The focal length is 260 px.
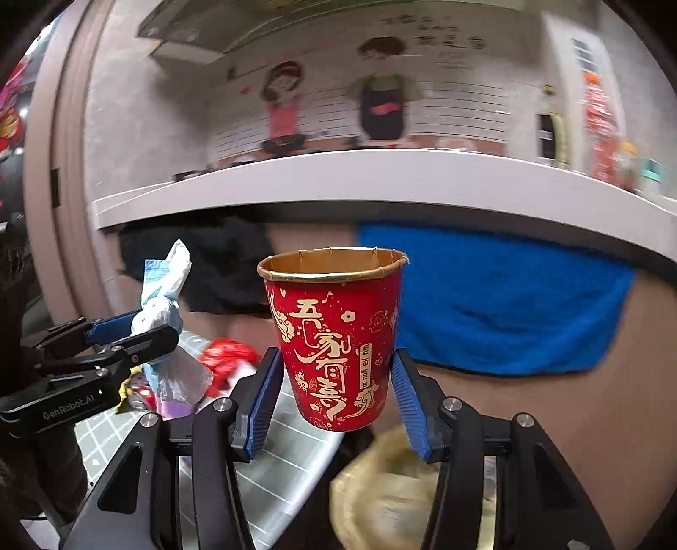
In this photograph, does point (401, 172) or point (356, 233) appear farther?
point (356, 233)

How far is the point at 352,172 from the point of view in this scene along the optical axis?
24.3 cm

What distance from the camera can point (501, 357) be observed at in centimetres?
26.1

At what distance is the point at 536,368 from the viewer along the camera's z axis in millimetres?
241

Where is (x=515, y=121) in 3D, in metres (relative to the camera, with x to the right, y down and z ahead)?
(0.539, -0.499, 0.528)

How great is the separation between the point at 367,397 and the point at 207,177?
1.165ft

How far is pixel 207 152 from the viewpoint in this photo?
1.008 m

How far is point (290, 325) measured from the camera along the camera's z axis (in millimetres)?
95

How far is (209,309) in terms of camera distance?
1.387ft

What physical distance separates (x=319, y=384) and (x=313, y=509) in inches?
10.19

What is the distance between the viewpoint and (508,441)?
60 mm

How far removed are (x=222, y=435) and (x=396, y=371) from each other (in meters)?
0.076

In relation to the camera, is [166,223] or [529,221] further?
[166,223]

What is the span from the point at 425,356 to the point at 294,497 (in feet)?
0.766

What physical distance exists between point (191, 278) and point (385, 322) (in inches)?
16.41

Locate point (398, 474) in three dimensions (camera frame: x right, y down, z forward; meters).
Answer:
(0.067, 0.208, 0.227)

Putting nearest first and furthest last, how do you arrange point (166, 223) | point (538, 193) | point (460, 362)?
point (538, 193)
point (460, 362)
point (166, 223)

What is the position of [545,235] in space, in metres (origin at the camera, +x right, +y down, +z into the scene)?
(0.214, -0.053, 0.201)

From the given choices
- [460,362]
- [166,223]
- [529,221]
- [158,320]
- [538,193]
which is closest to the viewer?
[158,320]

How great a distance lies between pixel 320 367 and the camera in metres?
0.098

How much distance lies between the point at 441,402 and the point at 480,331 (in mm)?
223

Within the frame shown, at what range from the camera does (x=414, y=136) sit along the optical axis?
2.254 ft

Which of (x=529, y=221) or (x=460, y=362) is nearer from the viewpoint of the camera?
(x=529, y=221)
